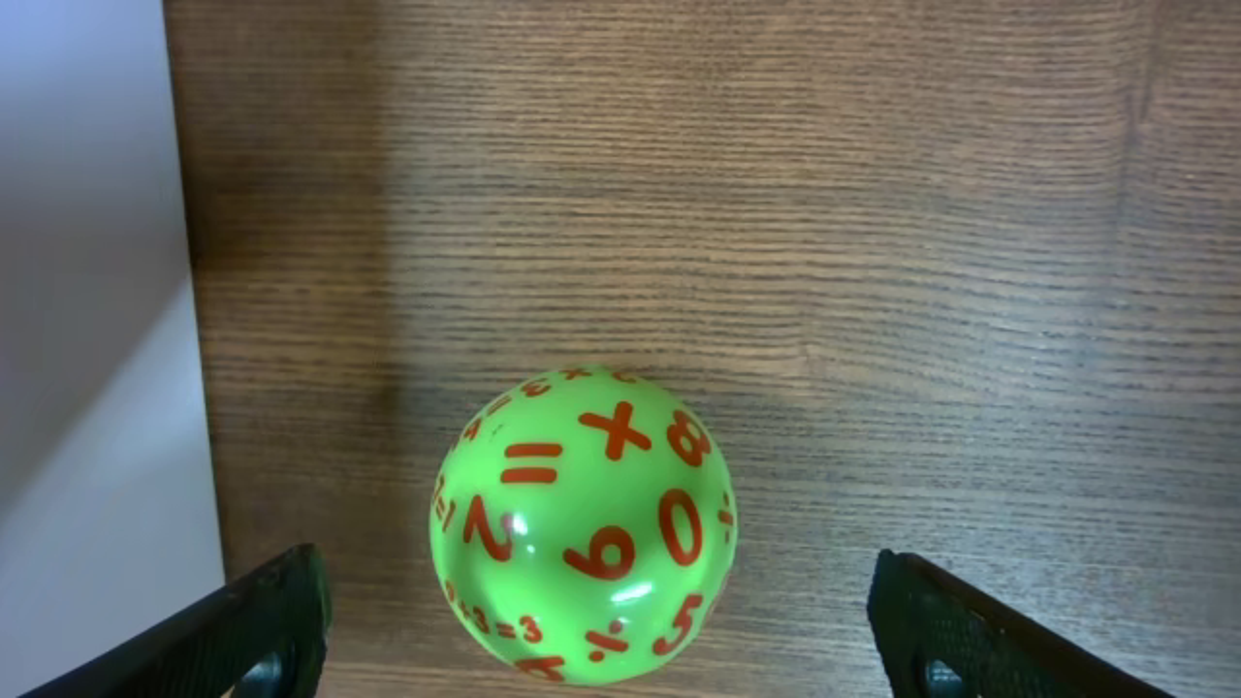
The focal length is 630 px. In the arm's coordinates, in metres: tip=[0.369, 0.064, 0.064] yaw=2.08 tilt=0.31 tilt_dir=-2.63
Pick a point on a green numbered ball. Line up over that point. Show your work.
Green numbered ball: at (584, 503)
Going straight down, the gripper lands at: (613, 556)
Offset right in the image ≈ -0.005 m
Offset up in the image ≈ 0.007 m
Image right, in the arm's axes = (cos(yaw), sin(yaw)) = (cos(2.08), sin(2.08)) = (-0.487, 0.873)
Image up, in the arm's axes = (-sin(yaw), cos(yaw)) = (-0.873, -0.487)
Move = offset right × image right + offset up × image up = -0.005 × (-0.487, 0.873) + 0.007 × (-0.873, -0.487) = (-0.004, -0.008) m
Goal = tip + move = (0.369, 0.064) + (-0.004, -0.008) = (0.365, 0.056) m
Distance to move = √((-0.004)² + (-0.008)²) = 0.009 m
Lined up to begin with (within 0.02 m)? 0.009 < 0.02, so yes
